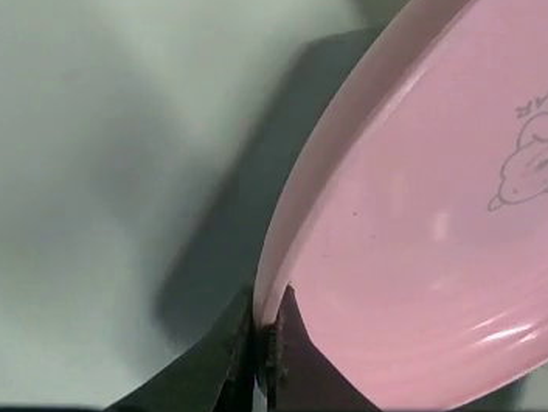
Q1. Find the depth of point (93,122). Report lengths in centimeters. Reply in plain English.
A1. The depth at point (93,122) is 41.6 cm.

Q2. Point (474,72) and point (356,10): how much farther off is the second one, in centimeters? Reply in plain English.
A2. The depth gap between point (474,72) and the farther point (356,10) is 50.9 cm.

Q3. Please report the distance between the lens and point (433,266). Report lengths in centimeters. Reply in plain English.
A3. From the lens, point (433,266) is about 17.7 cm away.

